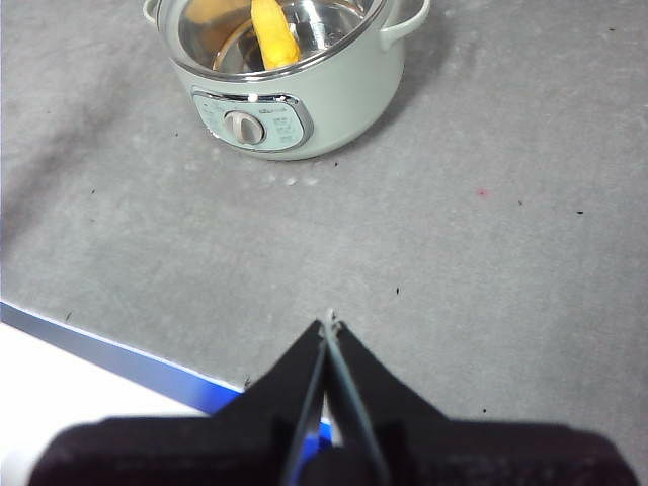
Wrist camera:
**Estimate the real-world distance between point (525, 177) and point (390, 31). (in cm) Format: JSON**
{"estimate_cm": 19.3}

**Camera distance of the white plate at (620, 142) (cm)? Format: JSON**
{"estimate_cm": null}

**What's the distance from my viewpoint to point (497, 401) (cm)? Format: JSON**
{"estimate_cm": 37.2}

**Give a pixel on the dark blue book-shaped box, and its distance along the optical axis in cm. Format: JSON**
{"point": null, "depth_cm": null}

